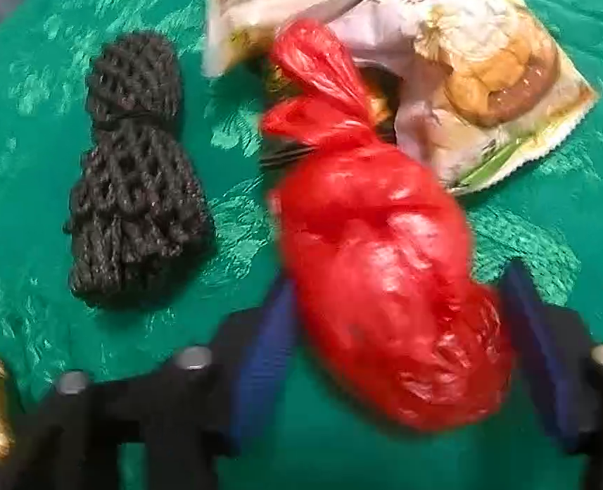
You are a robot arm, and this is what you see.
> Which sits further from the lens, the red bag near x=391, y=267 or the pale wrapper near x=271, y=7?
the pale wrapper
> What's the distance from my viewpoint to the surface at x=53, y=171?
The camera is 19.4 centimeters from the surface at x=53, y=171.
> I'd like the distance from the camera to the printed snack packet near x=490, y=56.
About 11.3 centimeters.
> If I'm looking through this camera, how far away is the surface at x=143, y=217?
The depth is 12.4 centimeters.
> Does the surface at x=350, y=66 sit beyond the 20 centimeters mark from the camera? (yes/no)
No
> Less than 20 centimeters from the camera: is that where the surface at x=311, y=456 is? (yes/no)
Yes
